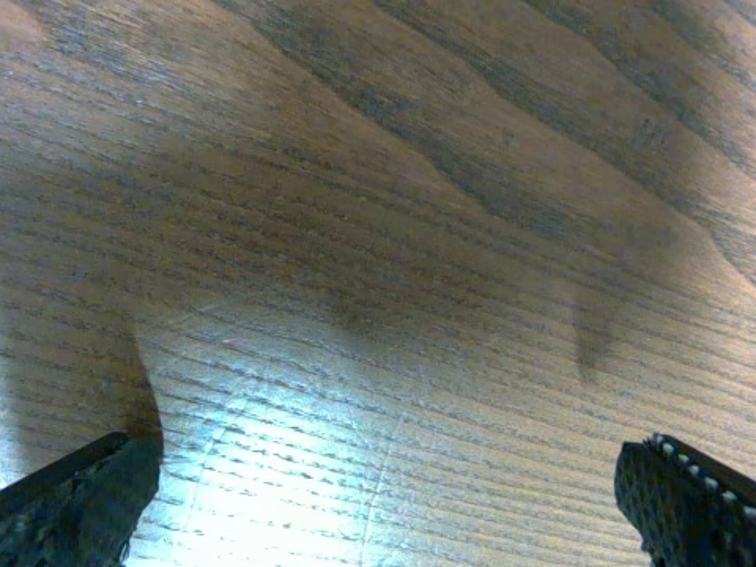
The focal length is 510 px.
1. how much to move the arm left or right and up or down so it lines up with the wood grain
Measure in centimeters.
0.5 right / 3.5 up
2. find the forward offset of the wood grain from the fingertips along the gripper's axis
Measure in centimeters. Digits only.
2.2
